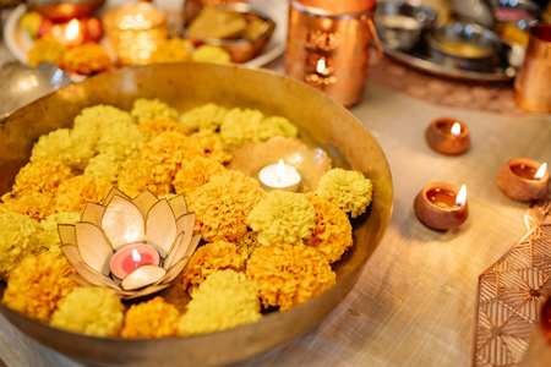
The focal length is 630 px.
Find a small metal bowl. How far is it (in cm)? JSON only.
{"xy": [464, 47], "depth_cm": 85.2}
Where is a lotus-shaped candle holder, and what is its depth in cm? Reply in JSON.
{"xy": [126, 231], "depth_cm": 53.8}
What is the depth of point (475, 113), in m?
0.756
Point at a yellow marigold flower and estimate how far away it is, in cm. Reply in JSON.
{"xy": [289, 274], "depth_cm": 48.6}
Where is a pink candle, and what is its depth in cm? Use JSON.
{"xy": [134, 259], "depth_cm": 51.1}
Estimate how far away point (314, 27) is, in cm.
68.1
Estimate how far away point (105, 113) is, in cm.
63.1
